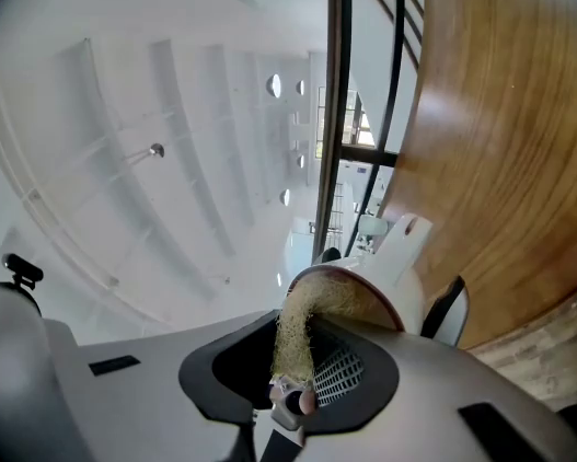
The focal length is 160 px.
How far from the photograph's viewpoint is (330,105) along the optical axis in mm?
494

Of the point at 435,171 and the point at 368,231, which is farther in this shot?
the point at 368,231

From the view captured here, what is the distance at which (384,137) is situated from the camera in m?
0.535

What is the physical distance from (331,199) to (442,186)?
539 millimetres

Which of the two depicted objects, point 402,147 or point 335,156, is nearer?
point 402,147

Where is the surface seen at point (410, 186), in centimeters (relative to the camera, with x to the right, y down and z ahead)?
(36.1, -13.2, 41.5)

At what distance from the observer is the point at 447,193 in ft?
0.823

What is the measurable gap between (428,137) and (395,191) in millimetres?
236

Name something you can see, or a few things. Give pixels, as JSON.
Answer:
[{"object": "scrubber", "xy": [297, 331]}]

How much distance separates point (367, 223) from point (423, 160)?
0.304 metres

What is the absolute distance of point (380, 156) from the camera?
0.578 metres

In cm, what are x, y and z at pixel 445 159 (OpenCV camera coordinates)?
(33.3, -15.4, 25.4)

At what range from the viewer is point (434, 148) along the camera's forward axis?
0.952 ft

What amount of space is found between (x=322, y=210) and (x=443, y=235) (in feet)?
2.000

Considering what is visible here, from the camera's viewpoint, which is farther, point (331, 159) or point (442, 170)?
point (331, 159)

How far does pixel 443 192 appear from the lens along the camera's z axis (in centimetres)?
26.2

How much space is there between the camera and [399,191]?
0.490 metres

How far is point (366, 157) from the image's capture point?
60.0cm
